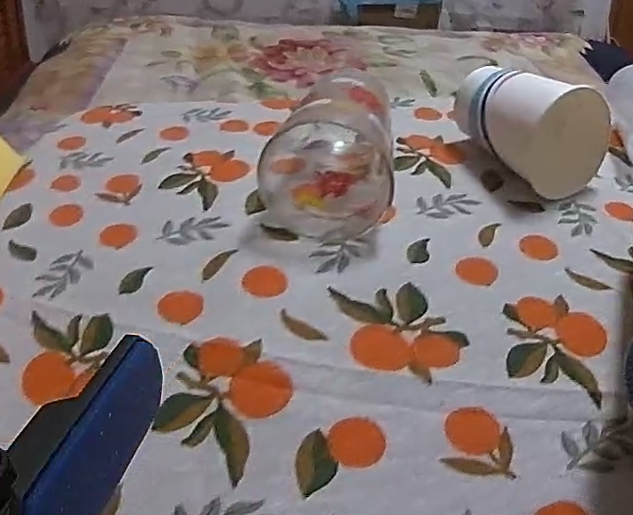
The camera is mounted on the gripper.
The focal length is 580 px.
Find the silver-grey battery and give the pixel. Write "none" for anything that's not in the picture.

none

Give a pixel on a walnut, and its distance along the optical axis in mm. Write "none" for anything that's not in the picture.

none

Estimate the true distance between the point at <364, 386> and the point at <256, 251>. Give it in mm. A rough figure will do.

about 96 mm

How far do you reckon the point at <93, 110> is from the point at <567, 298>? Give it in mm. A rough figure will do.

about 354 mm

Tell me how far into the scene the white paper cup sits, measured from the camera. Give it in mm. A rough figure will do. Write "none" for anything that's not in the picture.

about 287 mm

